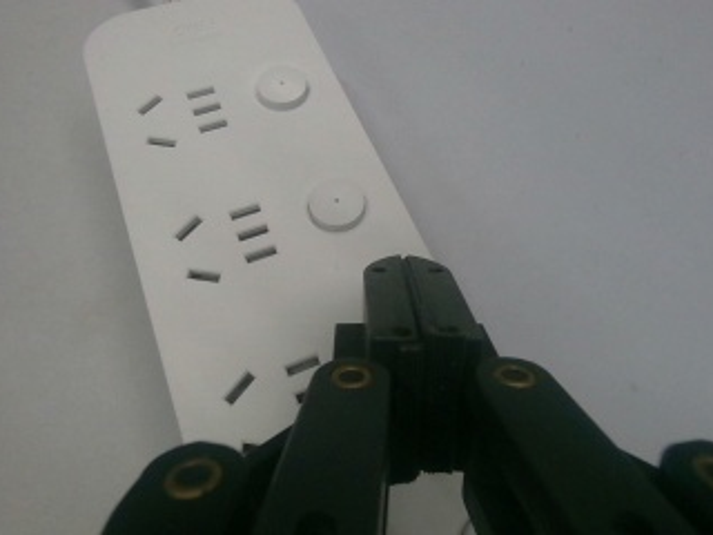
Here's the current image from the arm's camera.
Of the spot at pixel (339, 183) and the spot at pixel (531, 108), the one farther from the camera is the spot at pixel (531, 108).
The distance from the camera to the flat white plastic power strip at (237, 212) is 12.2 centimetres.
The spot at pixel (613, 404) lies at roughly 13.9 centimetres from the camera.
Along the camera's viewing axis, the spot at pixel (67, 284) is 14.2 centimetres out.
